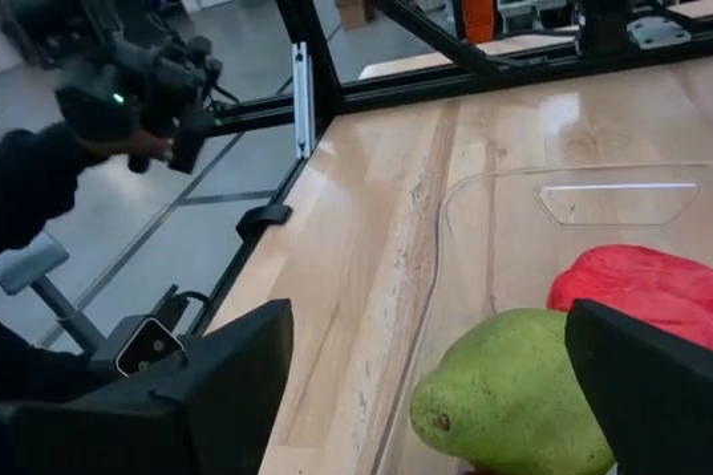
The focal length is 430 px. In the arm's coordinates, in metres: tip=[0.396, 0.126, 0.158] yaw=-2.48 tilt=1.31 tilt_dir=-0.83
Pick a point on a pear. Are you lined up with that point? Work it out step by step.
Pear: pixel (517, 390)
Spot straight below the gripper: (471, 449)
Gap right in the image ≈ 0.019 m
Gap up in the image ≈ 0.015 m
Image right, in the arm's axes = (cos(yaw), sin(yaw)) = (cos(-2.48), sin(-2.48)) = (-0.789, -0.614)
Image up, in the arm's axes = (-sin(yaw), cos(yaw)) = (0.614, -0.789)
Move = gap right × image right + gap up × image up = 0.019 × (-0.789, -0.614) + 0.015 × (0.614, -0.789) = (-0.006, -0.024) m
Target = tip + move = (0.396, 0.126) + (-0.006, -0.024) = (0.390, 0.102) m
Length of the move = √((-0.006)² + (-0.024)²) = 0.025 m
Lined up (within 0.02 m)? 0.025 ≥ 0.02, so no
